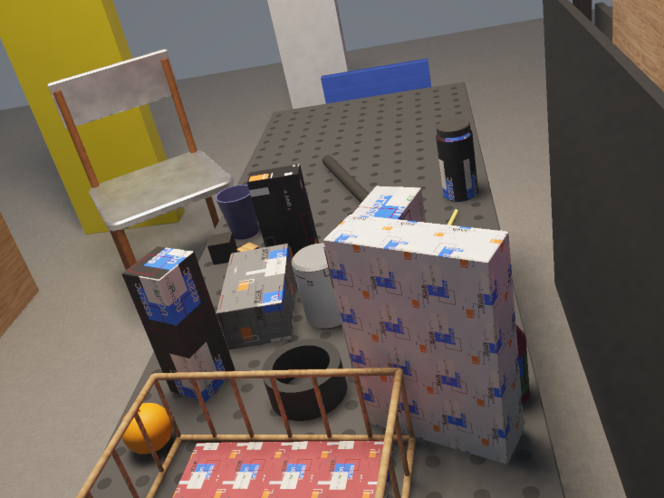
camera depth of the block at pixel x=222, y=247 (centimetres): 122.5
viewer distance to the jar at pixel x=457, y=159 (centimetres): 121.7
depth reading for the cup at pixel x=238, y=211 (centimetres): 127.0
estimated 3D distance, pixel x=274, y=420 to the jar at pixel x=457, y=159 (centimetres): 60.1
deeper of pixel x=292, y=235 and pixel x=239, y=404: pixel x=292, y=235
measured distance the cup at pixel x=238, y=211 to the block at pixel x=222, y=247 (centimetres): 8.5
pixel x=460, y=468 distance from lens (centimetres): 73.9
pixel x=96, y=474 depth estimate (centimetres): 68.7
